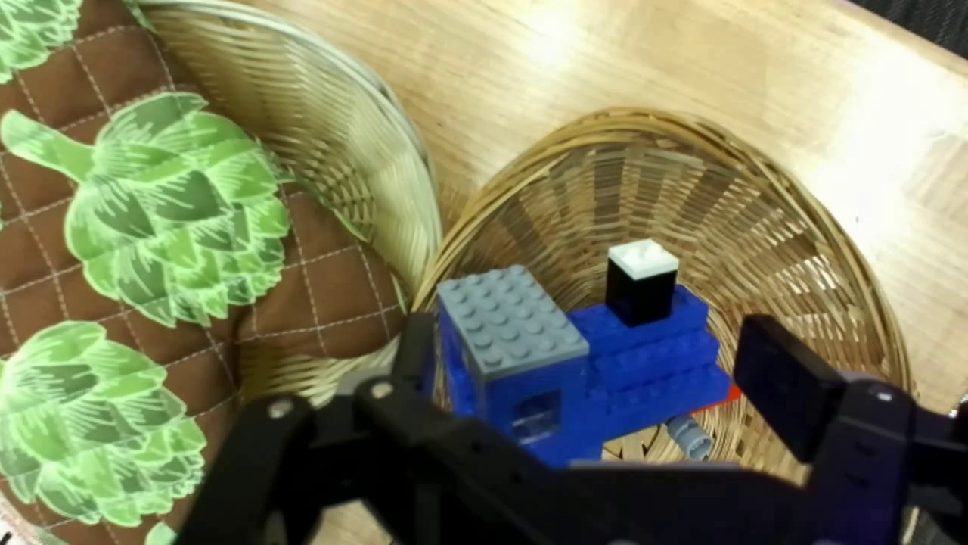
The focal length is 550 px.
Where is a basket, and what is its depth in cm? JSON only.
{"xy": [640, 172], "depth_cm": 18.9}
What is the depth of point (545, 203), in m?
0.199
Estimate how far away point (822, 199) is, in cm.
22.3
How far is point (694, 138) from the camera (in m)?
0.160
